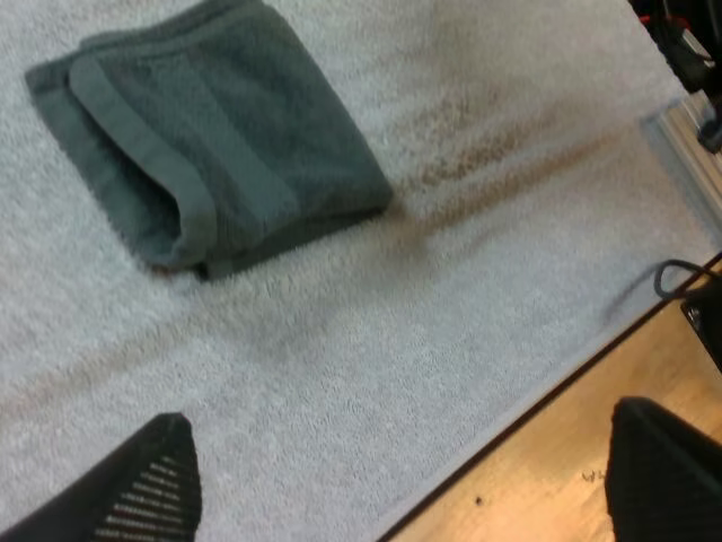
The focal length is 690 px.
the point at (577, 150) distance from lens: 0.547 meters
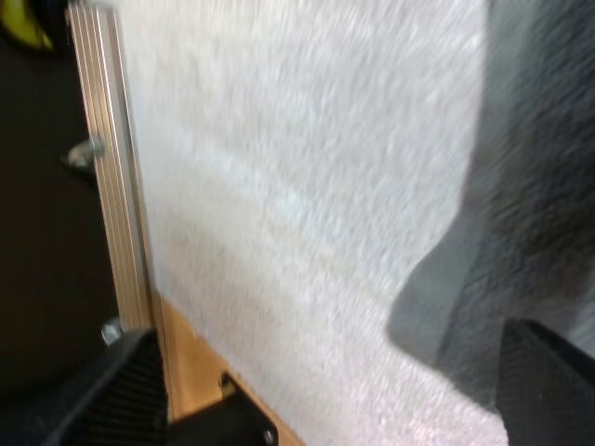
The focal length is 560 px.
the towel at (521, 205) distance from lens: 0.218 meters
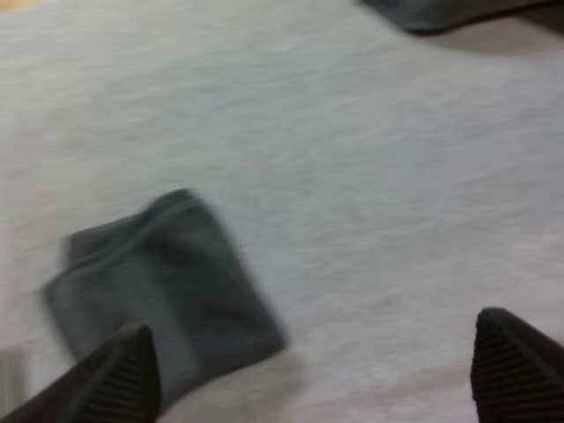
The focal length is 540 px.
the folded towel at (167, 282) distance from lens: 0.403 meters
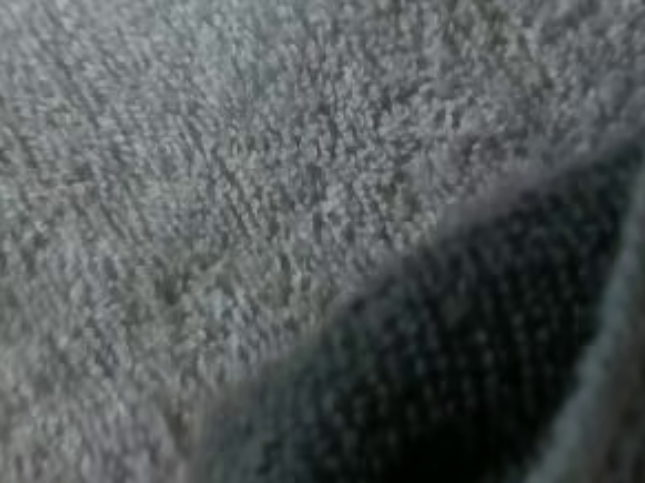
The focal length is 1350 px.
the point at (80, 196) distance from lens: 0.224 meters
